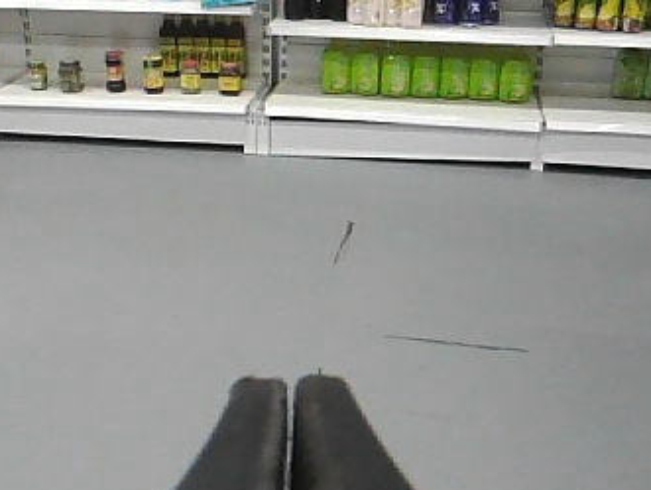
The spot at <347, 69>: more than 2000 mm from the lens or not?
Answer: yes
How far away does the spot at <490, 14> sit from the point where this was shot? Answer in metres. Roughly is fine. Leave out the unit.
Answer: 3.08
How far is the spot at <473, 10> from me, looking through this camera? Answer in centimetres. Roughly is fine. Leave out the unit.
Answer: 304
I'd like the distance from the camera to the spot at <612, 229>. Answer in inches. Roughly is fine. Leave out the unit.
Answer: 104
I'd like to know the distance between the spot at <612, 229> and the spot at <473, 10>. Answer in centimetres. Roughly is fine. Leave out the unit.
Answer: 85
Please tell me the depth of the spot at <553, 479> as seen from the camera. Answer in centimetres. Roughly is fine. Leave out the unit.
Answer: 164
